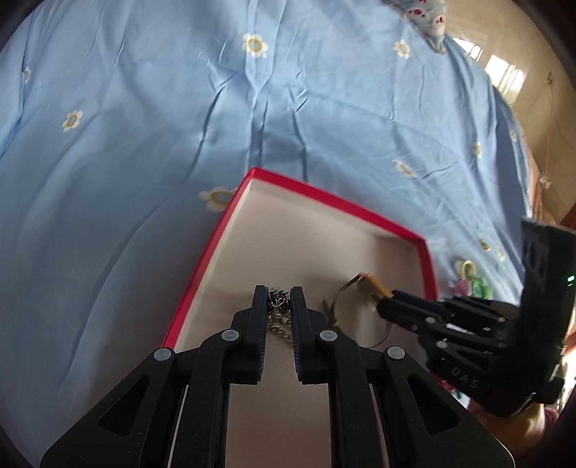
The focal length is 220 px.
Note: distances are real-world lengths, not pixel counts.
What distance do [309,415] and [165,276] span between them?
0.464 feet

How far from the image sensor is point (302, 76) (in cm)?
29.9

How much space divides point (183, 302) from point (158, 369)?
0.06 m

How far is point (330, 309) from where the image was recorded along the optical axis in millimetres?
167

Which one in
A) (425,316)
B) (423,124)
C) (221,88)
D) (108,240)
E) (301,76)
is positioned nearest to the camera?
(425,316)

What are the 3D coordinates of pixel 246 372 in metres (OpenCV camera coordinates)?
(-0.011, 0.046, 0.065)

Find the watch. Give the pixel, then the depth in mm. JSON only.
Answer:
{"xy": [364, 292], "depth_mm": 178}

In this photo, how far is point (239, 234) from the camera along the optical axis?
18.6 centimetres

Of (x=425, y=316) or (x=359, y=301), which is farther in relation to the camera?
(x=359, y=301)

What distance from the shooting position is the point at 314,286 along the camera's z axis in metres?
0.18

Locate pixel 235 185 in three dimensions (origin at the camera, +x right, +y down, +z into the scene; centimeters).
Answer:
(-4.5, -5.5, 23.2)

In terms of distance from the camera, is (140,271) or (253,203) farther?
(253,203)

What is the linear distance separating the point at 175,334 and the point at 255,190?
0.15 m

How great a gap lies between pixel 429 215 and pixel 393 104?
0.809ft

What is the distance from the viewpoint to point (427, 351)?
103 millimetres

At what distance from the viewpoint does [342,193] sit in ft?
0.83

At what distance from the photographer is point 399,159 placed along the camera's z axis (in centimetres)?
34.3

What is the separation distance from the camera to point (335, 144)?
30.6 centimetres
